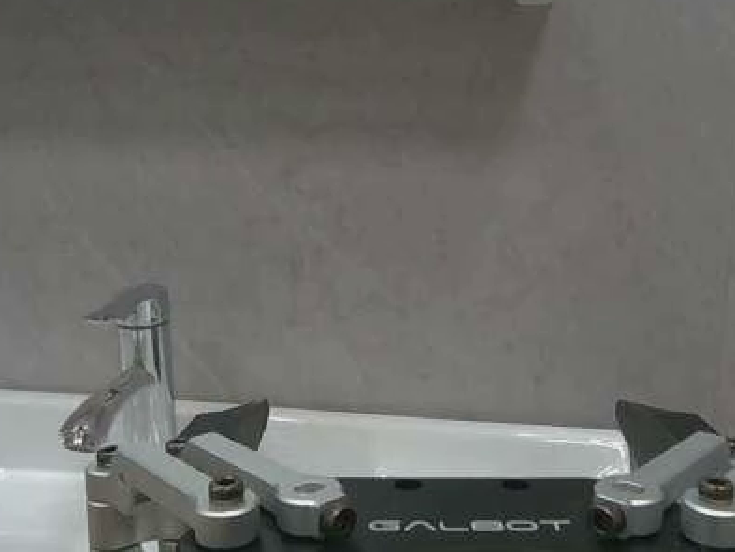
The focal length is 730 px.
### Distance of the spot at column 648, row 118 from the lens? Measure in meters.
Estimated at 0.595 m.

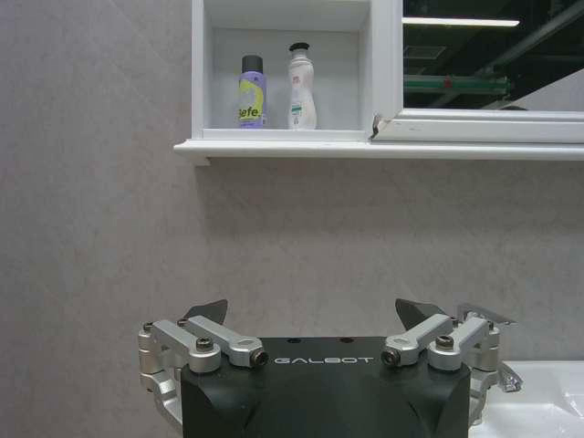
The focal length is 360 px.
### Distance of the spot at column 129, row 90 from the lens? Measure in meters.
Estimated at 0.642 m.

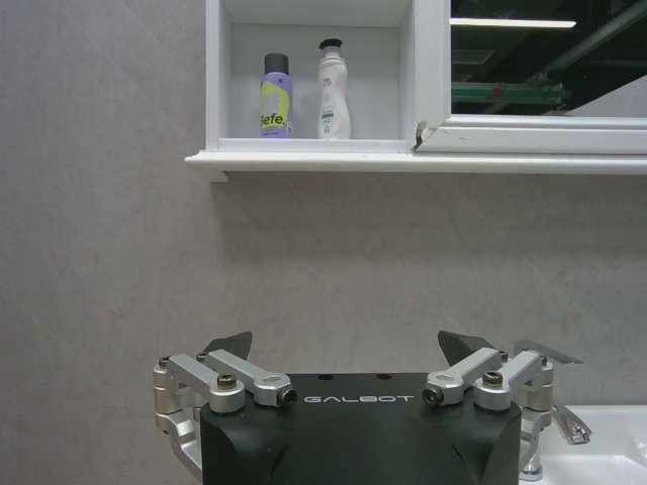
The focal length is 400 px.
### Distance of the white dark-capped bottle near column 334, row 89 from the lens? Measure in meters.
Estimated at 0.548 m.

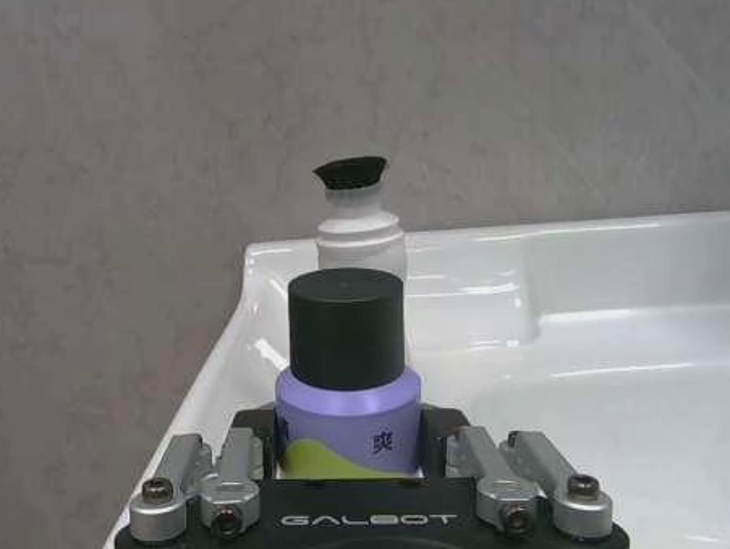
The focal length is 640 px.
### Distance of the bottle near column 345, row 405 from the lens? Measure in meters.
Estimated at 0.182 m.

